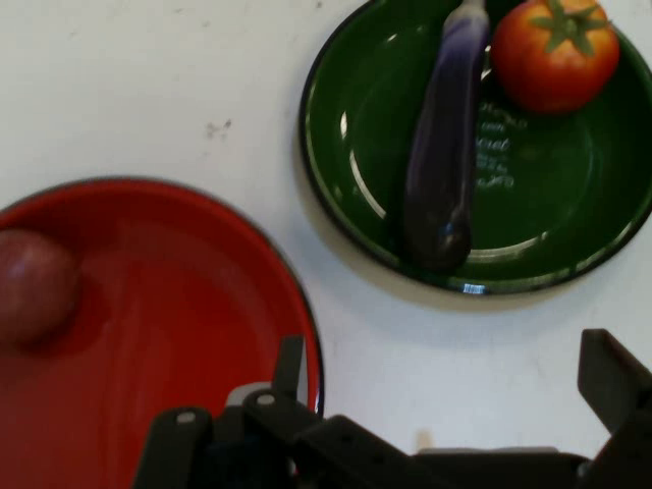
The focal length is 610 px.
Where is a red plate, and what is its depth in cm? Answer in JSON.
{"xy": [191, 297], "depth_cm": 37.7}
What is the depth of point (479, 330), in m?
0.367
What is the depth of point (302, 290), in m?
0.347
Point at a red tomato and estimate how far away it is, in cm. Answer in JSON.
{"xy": [555, 48], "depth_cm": 36.4}
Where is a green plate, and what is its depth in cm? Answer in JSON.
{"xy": [564, 182], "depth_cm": 39.8}
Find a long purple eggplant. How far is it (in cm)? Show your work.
Pixel: (442, 158)
Opposite edges: (415, 132), (475, 137)
Span in the image = sqrt((475 - 415)^2 + (137 - 132)^2) = 60 px
True span: about 3.6 cm
Depth = focal length * true span / span in the image = 610 * 3.6 / 60 = 36.6 cm
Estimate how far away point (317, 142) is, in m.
0.386
